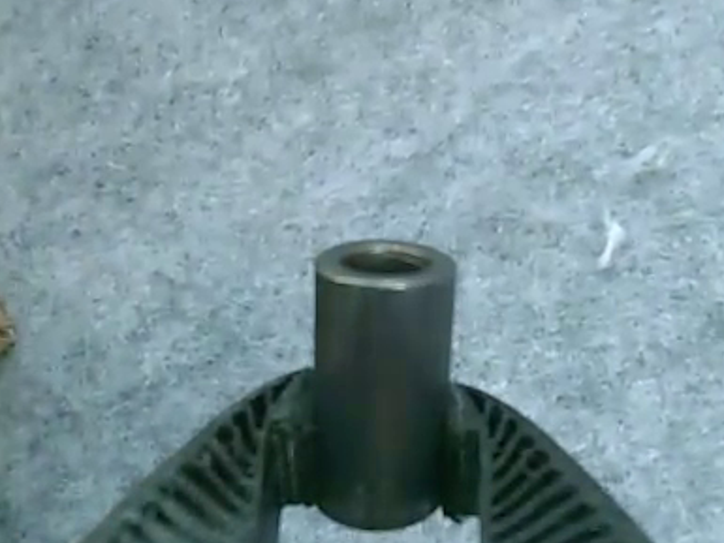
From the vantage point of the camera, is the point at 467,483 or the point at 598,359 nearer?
the point at 467,483

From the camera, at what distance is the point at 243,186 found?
8.11 inches

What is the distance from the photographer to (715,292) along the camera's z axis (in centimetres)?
17.2

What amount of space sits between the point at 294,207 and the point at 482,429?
10.0 cm

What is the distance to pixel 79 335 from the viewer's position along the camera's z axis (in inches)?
8.30

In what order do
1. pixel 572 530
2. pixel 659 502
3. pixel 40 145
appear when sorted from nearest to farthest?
1. pixel 572 530
2. pixel 659 502
3. pixel 40 145

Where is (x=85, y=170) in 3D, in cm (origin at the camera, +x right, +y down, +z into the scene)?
(-6.9, -2.6, 21.9)

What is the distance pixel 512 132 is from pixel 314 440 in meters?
0.100

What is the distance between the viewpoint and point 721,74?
179 millimetres

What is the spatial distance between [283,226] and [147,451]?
0.196 ft

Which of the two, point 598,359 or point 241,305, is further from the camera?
point 241,305

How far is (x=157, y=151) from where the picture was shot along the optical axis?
0.703 feet

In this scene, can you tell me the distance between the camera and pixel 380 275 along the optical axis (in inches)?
4.23

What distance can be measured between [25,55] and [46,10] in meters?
0.013

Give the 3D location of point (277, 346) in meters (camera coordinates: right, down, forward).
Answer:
(-0.019, 0.017, 0.196)

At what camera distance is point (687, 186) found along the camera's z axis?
0.177 metres

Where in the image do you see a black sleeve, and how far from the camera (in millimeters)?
[384,354], 107 millimeters

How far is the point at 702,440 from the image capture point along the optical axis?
6.60 inches
